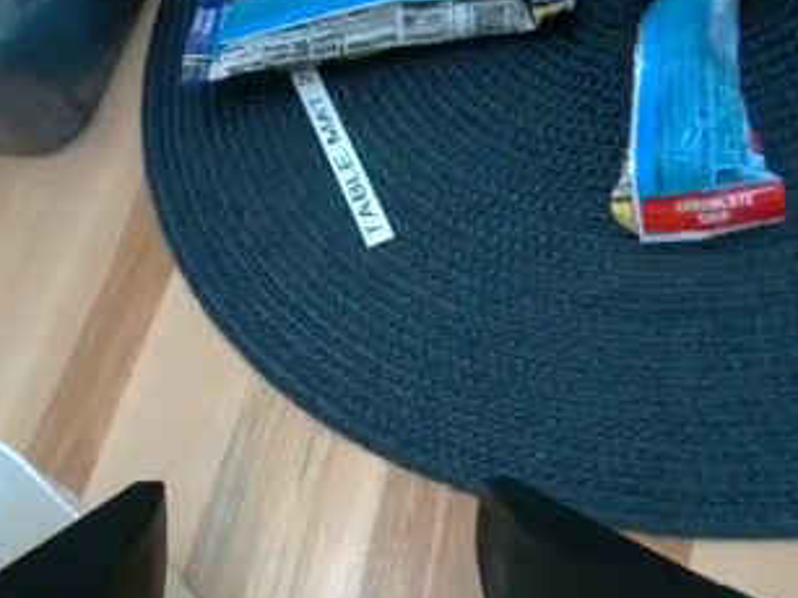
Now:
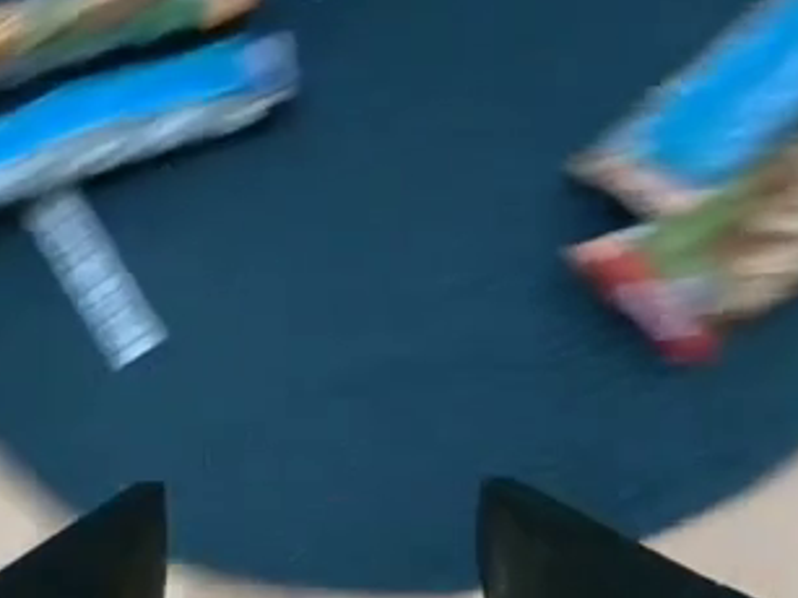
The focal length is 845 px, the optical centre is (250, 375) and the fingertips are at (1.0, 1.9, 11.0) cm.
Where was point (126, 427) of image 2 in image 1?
[351, 310]
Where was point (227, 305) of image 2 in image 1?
[476, 209]
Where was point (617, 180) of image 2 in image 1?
out of view
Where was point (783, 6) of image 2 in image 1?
out of view
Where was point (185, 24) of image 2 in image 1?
out of view
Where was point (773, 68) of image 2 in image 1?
out of view
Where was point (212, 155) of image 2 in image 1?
[484, 56]
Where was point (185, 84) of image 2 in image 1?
out of view
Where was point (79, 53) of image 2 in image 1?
out of view
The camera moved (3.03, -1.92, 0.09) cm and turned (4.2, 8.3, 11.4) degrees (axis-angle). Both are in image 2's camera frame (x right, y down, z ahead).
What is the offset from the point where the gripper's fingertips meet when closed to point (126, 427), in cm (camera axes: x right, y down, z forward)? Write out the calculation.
Match in image 1: (351, 310)
Lens distortion: small
With the camera's turn undone = (351, 310) rotated by (-4.2, -8.3, -11.4) degrees = (220, 366)
Parallax in x = 220 - 126 = 94 px
Pixels from centre = 220 - 250 = -30 px
Depth = (focal length * move right - pixels from centre * move ahead) / parallax = (845 * 3.03 - (-30) * 0.09) / 94 = (2560.35 - (-2.7)) / 94 = 2563.05 / 94 = 27.3 cm
Right of the camera = (x - centre x) * depth / focal length = (126 - 250) * 27.3 / 845 = -4.0 cm
Down from the camera = (y - centre y) * depth / focal length = (427 - 375) * 27.3 / 845 = 1.7 cm
From the fingertips = (right, down, depth) - fingertips = (-4.0, 1.7, 27.3) - (1.0, 1.9, 11.0) = (-5.0, -0.2, 16.3) cm
Between the fingers? no
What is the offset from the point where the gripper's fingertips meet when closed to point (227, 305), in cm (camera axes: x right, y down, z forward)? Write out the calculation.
Match in image 1: (476, 209)
Lens distortion: small
With the camera's turn undone = (476, 209) rotated by (-4.2, -8.3, -11.4) degrees = (318, 248)
Parallax in x = 318 - 227 = 91 px
Pixels from centre = 318 - 250 = 68 px
Depth = (focal length * move right - pixels from centre * move ahead) / parallax = (845 * 3.03 - 68 * 0.09) / 91 = (2560.35 - 6.12) / 91 = 2554.23 / 91 = 28.1 cm
Right of the camera = (x - centre x) * depth / focal length = (227 - 250) * 28.1 / 845 = -0.8 cm
Down from the camera = (y - centre y) * depth / focal length = (305 - 375) * 28.1 / 845 = -2.3 cm
From the fingertips = (right, down, depth) - fingertips = (-0.8, -2.3, 28.1) - (1.0, 1.9, 11.0) = (-1.8, -4.2, 17.1) cm
Between the fingers? no
